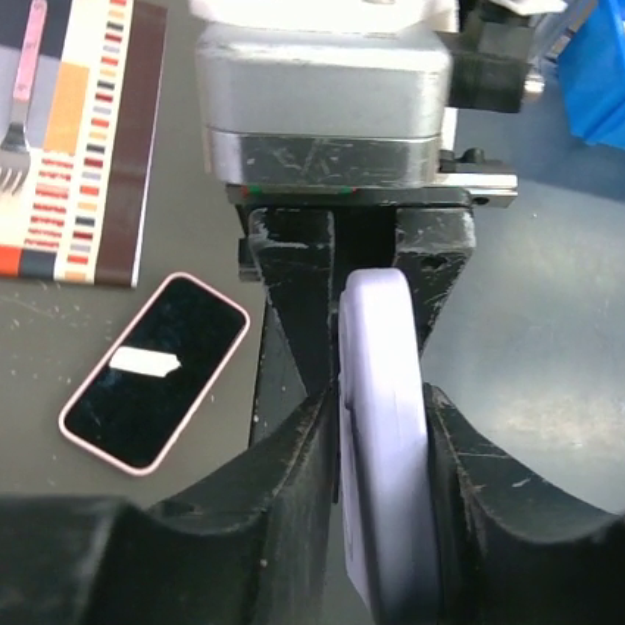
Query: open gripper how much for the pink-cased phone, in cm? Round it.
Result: 8
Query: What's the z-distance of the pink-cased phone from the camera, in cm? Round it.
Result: 39
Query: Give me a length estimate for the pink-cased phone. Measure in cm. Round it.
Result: 15
